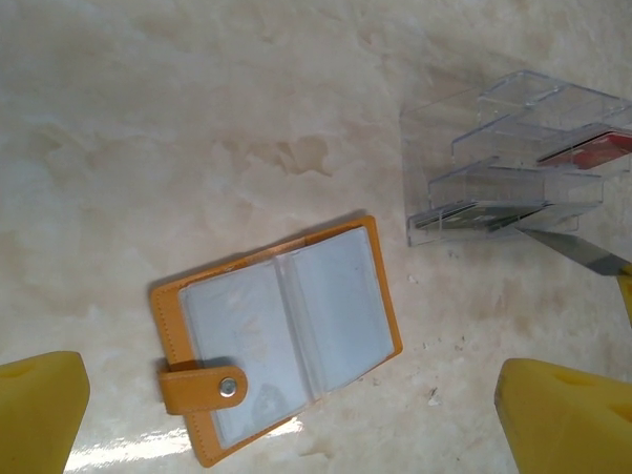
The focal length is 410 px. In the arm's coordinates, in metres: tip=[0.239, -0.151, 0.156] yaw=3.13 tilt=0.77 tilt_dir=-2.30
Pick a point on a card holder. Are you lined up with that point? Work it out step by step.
Card holder: at (275, 337)
Going straight down, the gripper lands at: (143, 311)
Gap right in the picture ≈ 0.074 m
Gap up in the picture ≈ -0.017 m
Picture right, in the arm's axes = (cos(yaw), sin(yaw)) = (cos(3.13), sin(3.13)) = (-1.000, 0.012)
Picture up, in the arm's axes = (-sin(yaw), cos(yaw)) = (-0.012, -1.000)
Move = gap right × picture right + gap up × picture up = 0.074 × (-1.000, 0.012) + (-0.017) × (-0.012, -1.000) = (-0.074, 0.018) m
Goal = tip + move = (0.239, -0.151) + (-0.074, 0.018) = (0.165, -0.133) m
Distance to move = √((-0.074)² + 0.018²) = 0.076 m
Lined up (within 0.02 m)? 0.076 ≥ 0.02, so no
